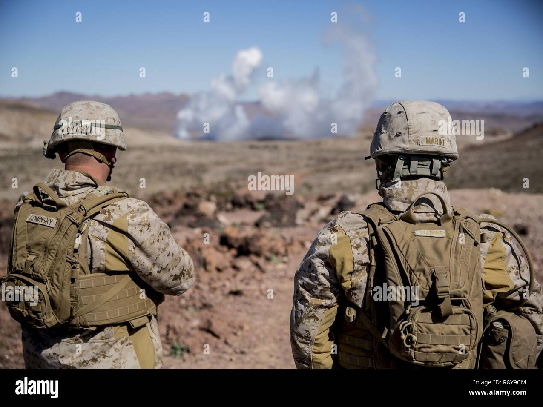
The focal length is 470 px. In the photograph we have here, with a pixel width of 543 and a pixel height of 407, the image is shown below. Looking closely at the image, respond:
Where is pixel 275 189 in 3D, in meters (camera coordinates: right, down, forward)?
(0.15, -0.55, 18.48)

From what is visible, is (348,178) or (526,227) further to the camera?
(348,178)

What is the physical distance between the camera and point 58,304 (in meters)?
2.31

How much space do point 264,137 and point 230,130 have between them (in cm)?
570

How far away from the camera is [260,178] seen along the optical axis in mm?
22562

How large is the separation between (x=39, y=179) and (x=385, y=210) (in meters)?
23.0

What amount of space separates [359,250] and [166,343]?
146 inches

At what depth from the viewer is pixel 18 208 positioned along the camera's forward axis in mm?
2686

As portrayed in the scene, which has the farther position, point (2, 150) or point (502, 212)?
point (2, 150)

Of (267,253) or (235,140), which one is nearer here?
(267,253)

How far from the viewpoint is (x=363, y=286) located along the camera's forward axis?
2096mm

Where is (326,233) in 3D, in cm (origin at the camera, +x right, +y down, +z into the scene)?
(25, 14, 212)

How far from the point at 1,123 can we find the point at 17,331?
58.2 metres

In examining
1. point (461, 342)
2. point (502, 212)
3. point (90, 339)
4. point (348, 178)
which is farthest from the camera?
point (348, 178)

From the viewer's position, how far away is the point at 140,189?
20.0 m

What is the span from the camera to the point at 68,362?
2473mm

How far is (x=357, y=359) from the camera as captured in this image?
2.23 m

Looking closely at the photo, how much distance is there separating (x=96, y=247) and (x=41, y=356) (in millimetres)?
706

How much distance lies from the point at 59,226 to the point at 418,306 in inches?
68.2

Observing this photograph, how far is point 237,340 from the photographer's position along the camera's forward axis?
5.20m

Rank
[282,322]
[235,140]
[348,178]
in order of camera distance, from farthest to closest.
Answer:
[235,140] > [348,178] > [282,322]

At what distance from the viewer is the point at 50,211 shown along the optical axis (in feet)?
7.94

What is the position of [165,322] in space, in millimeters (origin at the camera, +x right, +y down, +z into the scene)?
(-1235, 1397, 5483)
